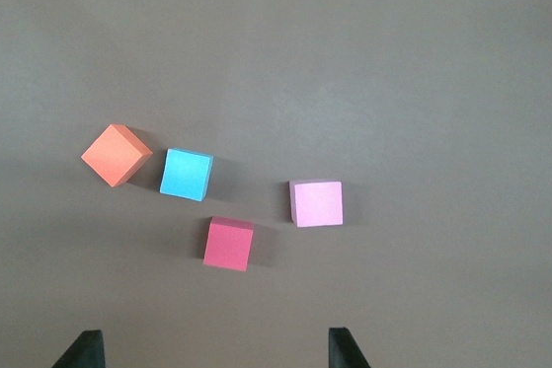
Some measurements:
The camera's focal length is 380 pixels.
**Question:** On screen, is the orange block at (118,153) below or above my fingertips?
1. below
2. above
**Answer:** 2. above

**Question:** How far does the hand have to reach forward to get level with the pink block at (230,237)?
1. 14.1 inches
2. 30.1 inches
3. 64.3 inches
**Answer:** 1. 14.1 inches

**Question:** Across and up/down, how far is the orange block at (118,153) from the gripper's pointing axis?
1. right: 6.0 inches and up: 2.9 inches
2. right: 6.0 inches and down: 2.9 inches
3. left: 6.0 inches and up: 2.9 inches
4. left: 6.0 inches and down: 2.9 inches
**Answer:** 3. left: 6.0 inches and up: 2.9 inches

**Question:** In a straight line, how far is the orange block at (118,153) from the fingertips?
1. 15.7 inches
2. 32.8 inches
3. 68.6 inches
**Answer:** 1. 15.7 inches

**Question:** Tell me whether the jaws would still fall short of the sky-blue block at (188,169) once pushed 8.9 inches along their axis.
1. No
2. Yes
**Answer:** 2. Yes

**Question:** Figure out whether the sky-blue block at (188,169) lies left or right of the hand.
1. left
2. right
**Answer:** 1. left

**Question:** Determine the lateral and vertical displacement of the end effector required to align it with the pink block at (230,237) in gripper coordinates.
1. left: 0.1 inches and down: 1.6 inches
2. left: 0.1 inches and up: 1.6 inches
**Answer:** 1. left: 0.1 inches and down: 1.6 inches

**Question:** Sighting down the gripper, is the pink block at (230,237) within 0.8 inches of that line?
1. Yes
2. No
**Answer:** 2. No

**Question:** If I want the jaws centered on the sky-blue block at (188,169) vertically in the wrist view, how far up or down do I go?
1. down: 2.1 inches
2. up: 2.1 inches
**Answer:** 2. up: 2.1 inches

